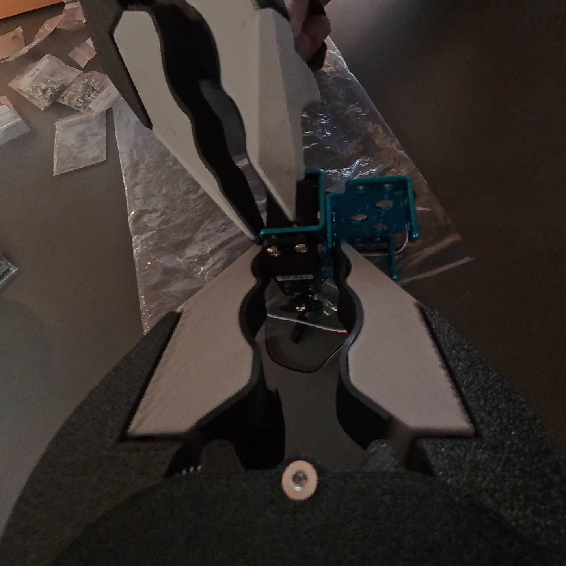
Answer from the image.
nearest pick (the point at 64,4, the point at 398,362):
the point at 398,362
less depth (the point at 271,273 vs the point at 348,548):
the point at 348,548
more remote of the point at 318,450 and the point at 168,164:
the point at 168,164
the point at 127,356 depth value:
0.082 meters
